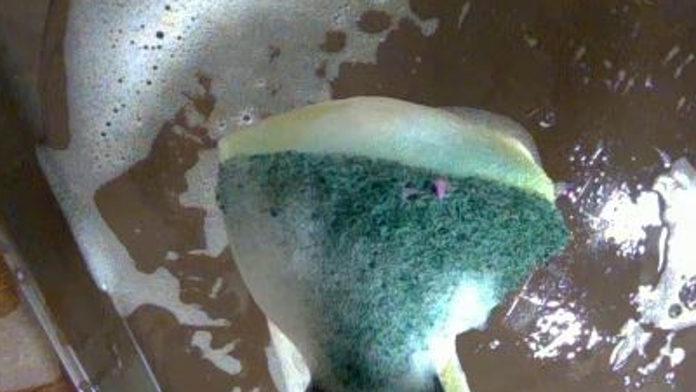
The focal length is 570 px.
Q1. Distance of the soggy green-and-yellow sponge @ [380, 232] relative to the point at [178, 298]? No need to be exact. Reply in plain English.
A1. About 0.11m, straight-line.

Q2. is the soggy green-and-yellow sponge @ [380, 232] closer than 0.16m to the camera
A2. yes

Q3. Going by depth from the camera, is the point at [32, 135] the nearer one relative to the point at [178, 298]?
A3. yes

Q4. For the point at [588, 236] and the point at [211, 133], whose distance to the camera is larger? Reply in plain English.
A4. The point at [588, 236] is further away.

Q5. Is the distance from the camera to the point at [40, 25] greater than the distance to the point at [138, 321]?
A5. no

